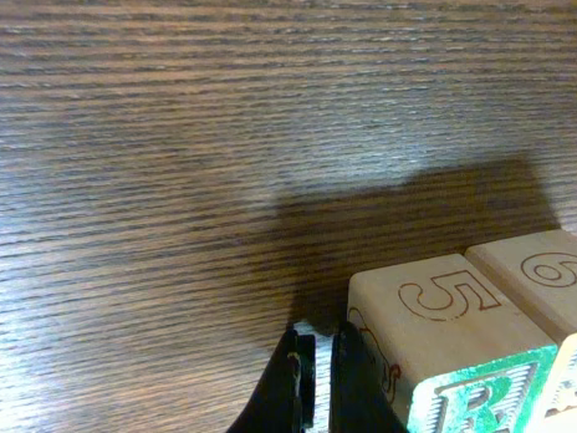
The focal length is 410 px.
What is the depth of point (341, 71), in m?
0.073
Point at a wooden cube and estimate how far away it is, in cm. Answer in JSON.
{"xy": [460, 350], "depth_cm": 7.6}
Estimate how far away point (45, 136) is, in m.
0.065
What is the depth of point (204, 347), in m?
0.093
